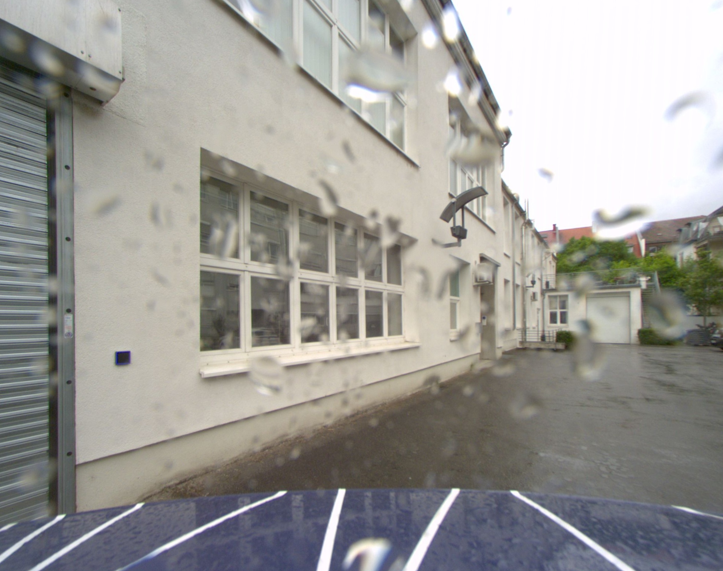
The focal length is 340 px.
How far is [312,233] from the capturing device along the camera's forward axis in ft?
17.4

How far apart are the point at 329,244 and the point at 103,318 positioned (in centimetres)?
329

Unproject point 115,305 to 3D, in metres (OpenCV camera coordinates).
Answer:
(-1.90, 0.16, 2.48)

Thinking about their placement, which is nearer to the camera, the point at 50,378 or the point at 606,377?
the point at 50,378

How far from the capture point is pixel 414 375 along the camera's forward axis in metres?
6.59

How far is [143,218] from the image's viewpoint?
8.80ft

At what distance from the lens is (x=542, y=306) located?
26654 mm

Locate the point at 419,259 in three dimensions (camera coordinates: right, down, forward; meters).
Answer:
(1.15, -0.51, 7.08)

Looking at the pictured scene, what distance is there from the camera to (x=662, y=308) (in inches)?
1213

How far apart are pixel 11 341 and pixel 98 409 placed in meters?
0.71

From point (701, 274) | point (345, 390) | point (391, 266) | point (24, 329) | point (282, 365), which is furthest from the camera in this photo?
point (701, 274)

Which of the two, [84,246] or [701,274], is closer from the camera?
[84,246]

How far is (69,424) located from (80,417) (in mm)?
69

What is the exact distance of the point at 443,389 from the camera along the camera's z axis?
774 centimetres

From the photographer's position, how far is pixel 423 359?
703cm

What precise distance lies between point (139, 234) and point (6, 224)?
0.78 m

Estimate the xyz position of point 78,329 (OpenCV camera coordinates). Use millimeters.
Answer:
(-2026, 317, 2266)

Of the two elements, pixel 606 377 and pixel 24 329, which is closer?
pixel 24 329

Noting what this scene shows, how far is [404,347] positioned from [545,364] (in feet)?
26.5

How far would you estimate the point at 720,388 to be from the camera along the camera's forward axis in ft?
27.6

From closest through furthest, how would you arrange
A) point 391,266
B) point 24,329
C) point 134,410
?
point 24,329 < point 134,410 < point 391,266

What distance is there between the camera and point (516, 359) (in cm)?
1394

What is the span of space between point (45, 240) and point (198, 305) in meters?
8.09
